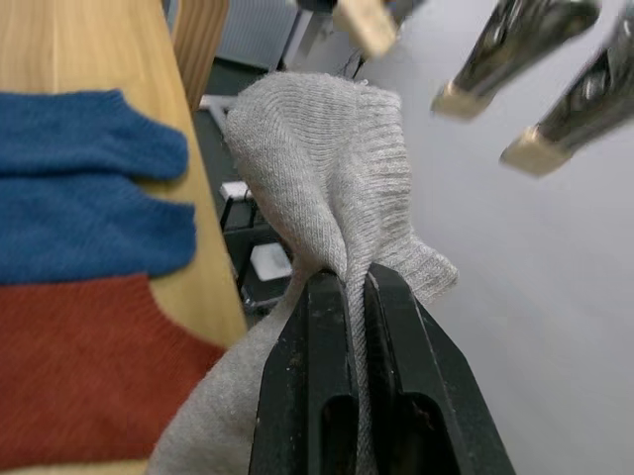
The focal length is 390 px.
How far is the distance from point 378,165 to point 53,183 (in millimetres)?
218

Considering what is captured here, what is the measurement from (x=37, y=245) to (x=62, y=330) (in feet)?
0.16

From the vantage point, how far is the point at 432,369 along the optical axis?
63mm

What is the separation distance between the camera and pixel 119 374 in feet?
0.62

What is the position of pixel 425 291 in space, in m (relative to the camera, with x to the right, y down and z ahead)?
(0.033, 0.017, 0.118)

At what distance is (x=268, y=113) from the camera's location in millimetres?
114

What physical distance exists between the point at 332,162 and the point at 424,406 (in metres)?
0.08

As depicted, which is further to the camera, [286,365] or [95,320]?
[95,320]

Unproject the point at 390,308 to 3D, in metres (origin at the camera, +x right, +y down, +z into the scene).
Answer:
(0.014, 0.014, 0.076)

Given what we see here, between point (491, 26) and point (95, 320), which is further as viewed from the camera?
point (95, 320)

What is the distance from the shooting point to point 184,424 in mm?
104

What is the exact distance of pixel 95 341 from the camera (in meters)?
0.19

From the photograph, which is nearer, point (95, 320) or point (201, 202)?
point (95, 320)

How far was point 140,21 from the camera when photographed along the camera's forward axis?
411mm

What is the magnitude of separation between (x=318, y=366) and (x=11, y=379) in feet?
0.58

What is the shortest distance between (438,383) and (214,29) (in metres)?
0.44

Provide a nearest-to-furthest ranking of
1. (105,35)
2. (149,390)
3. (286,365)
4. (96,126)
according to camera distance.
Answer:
1. (286,365)
2. (149,390)
3. (96,126)
4. (105,35)

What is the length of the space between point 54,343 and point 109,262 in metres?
0.05

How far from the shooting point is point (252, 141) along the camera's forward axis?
0.11m

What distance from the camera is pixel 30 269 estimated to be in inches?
7.75

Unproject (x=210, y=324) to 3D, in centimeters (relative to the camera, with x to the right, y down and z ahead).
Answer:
(-6.6, 5.5, 23.5)

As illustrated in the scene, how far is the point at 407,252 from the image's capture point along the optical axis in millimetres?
117

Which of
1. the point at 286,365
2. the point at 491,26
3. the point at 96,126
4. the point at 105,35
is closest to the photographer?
the point at 286,365
